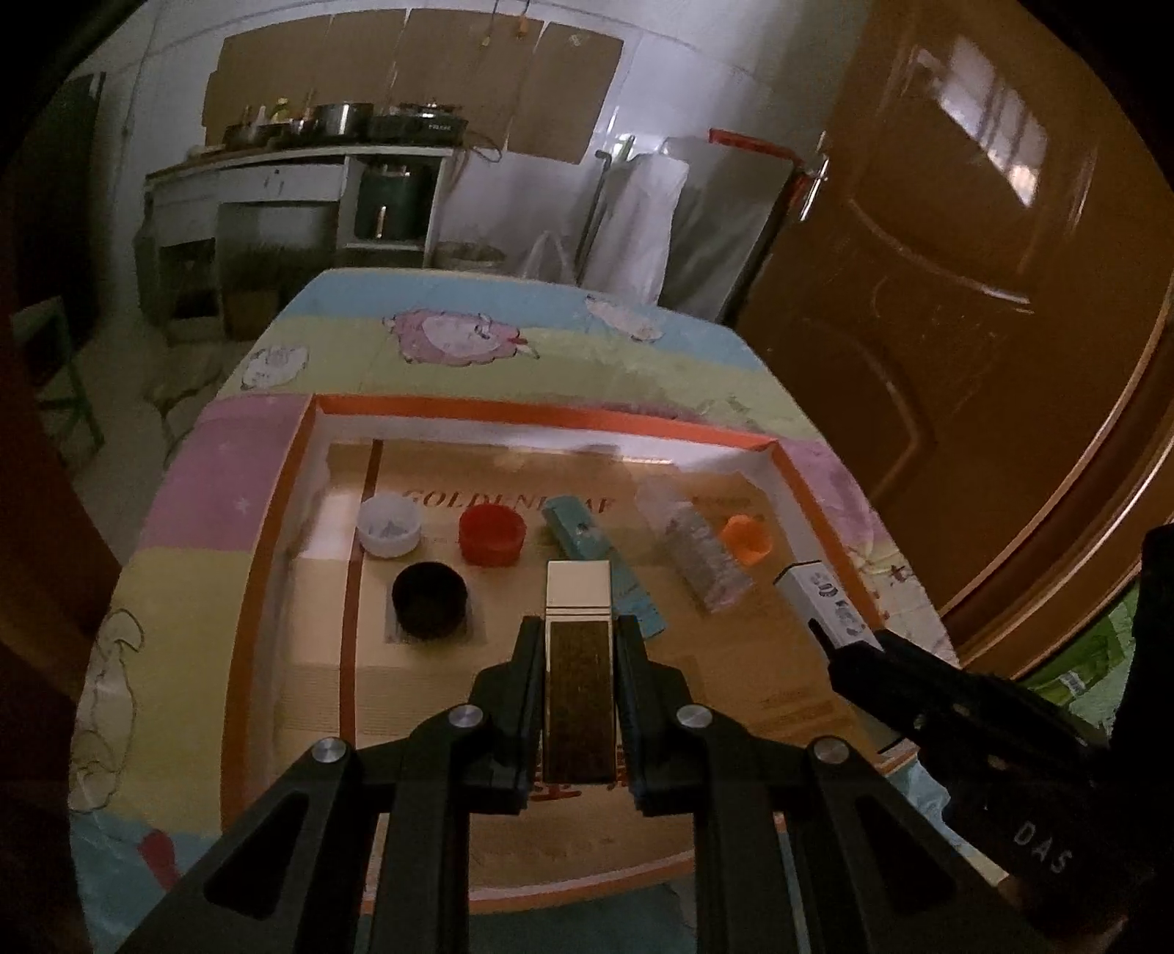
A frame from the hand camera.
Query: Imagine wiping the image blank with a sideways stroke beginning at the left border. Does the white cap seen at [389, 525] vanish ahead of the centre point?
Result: yes
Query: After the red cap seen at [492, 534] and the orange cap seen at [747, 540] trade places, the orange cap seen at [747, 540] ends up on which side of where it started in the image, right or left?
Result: left
